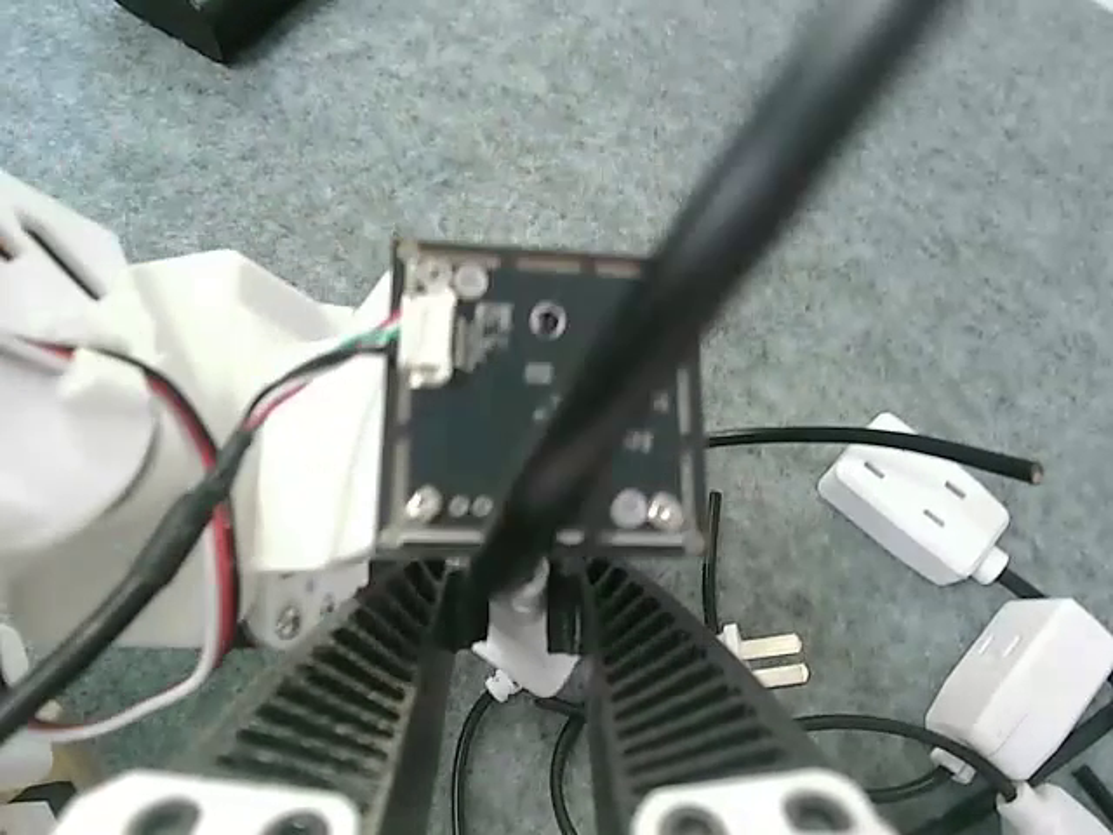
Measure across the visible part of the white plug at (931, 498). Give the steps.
Real span ≈ 3.2 cm
Edges: (890, 552), (957, 465)
Span in the image = sqrt((957 - 890)^2 + (552 - 465)^2) = 110 px
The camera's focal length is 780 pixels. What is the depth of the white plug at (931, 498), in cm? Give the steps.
Distance from the camera = focal length * real span / span in the image = 780 * 3.2 / 110 = 22.7 cm
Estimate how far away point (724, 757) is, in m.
0.080
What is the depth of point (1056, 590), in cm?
24.4
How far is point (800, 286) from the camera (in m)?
0.279
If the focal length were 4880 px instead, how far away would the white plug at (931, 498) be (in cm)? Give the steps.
Distance from the camera = focal length * real span / span in the image = 4880 * 3.2 / 110 = 142.0 cm
